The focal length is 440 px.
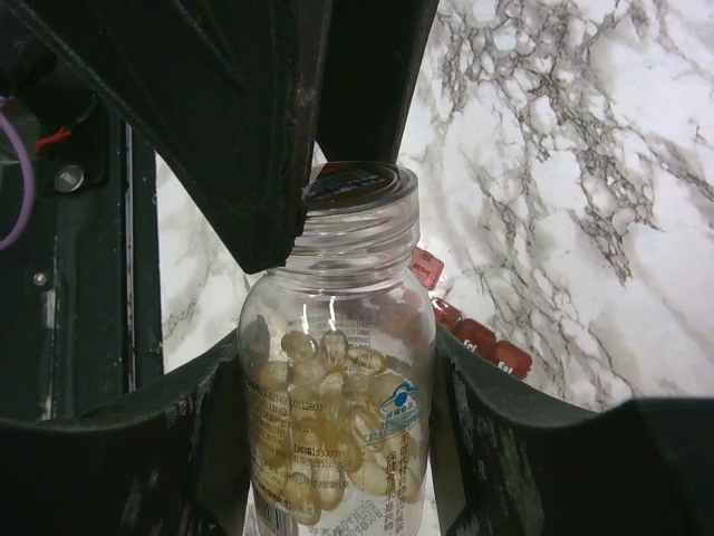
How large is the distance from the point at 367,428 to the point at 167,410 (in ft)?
0.139

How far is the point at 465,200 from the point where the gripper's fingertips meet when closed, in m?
0.259

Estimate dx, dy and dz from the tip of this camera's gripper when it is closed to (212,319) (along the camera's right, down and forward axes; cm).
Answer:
(-11.8, 2.2, 22.0)

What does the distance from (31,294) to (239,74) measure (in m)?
0.433

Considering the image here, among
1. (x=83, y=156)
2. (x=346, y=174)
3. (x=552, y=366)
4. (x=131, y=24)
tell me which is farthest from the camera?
(x=83, y=156)

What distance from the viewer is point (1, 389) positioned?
36.8 cm

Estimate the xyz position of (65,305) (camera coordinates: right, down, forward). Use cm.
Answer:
(-26.4, 3.1, 38.8)

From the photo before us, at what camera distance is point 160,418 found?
0.070 metres

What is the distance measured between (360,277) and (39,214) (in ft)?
1.483

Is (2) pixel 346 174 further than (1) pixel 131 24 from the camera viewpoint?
Yes

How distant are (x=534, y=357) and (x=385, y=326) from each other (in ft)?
0.886

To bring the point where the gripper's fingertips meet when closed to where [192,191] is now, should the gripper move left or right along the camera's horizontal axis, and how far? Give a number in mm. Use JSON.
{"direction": "left", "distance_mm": 26}

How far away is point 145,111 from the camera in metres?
0.075

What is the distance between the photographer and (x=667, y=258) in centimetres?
34.1

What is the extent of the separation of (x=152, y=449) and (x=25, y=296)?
0.427 metres

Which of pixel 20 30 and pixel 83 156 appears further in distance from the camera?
pixel 83 156

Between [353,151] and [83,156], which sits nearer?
[353,151]

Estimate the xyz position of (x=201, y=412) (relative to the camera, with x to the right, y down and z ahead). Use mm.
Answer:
(-31, 28, 85)

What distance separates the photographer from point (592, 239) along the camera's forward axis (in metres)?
0.353

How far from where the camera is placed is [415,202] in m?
0.098

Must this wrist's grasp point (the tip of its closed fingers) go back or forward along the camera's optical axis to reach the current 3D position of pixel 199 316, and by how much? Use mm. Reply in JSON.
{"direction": "forward", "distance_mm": 222}

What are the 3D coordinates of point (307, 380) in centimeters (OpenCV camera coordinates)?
(-1.1, 2.4, 9.4)

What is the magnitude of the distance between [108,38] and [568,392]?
0.341m

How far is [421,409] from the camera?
0.340ft

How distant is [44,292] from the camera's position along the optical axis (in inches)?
15.44

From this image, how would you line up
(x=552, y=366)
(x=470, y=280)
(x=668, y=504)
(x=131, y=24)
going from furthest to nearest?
1. (x=470, y=280)
2. (x=552, y=366)
3. (x=131, y=24)
4. (x=668, y=504)

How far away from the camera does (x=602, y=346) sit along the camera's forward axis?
0.326 meters
